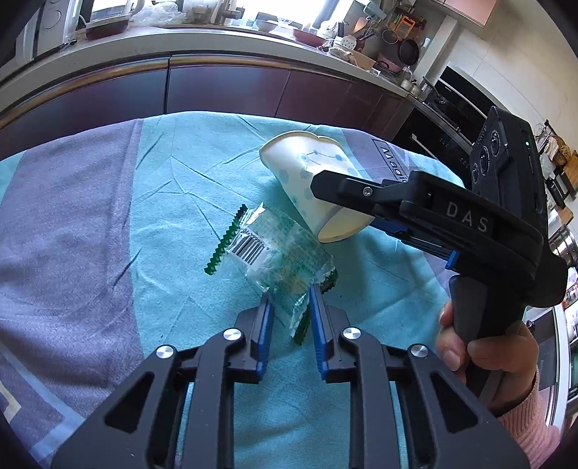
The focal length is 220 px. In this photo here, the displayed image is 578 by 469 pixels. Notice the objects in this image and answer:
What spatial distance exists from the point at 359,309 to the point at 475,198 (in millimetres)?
107

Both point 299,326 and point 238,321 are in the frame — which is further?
point 299,326

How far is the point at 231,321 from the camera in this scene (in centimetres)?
11.3

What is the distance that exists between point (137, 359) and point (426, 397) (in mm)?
123

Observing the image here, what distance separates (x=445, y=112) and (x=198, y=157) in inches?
63.56

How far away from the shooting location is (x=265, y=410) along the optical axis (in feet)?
0.291

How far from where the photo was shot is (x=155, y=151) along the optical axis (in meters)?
0.162

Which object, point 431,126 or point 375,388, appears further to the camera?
point 431,126

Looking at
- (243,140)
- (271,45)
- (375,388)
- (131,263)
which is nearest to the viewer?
(375,388)

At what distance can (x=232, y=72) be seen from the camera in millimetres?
400

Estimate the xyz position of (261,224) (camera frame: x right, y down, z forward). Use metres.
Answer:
(-0.016, -0.006, 0.128)

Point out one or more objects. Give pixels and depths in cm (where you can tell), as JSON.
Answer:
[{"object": "dark kitchen cabinet", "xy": [224, 90], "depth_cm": 42.7}, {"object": "clear plastic wrapper", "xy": [274, 261]}]

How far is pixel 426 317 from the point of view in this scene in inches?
6.33

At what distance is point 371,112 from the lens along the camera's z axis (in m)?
1.009

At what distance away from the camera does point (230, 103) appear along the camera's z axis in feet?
1.542

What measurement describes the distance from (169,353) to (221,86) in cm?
53.0

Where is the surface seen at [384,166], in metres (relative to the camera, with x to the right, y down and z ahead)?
(0.138, -0.098, 0.294)

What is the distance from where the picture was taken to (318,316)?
0.301 ft
